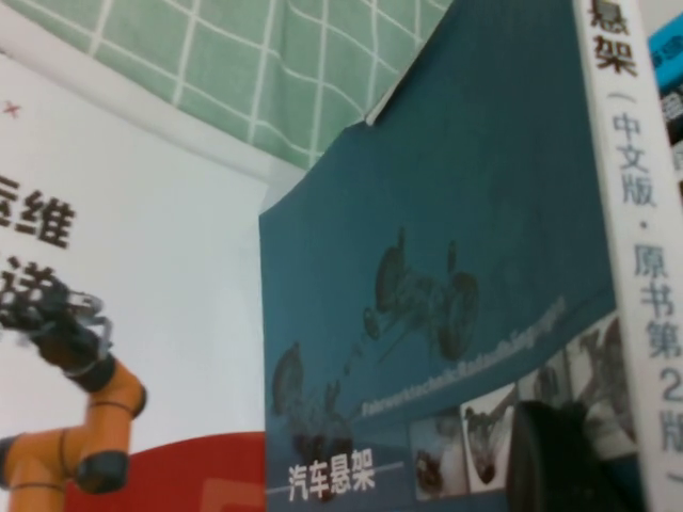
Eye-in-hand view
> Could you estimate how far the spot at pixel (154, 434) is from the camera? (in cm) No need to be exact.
about 22 centimetres
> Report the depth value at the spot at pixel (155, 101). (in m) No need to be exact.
about 0.27 metres
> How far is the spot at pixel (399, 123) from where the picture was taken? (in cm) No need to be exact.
about 20 centimetres
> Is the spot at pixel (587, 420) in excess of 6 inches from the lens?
nope
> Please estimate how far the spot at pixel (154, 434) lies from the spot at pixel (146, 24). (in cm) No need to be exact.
about 17 centimetres
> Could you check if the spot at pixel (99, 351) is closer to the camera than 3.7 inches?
nope
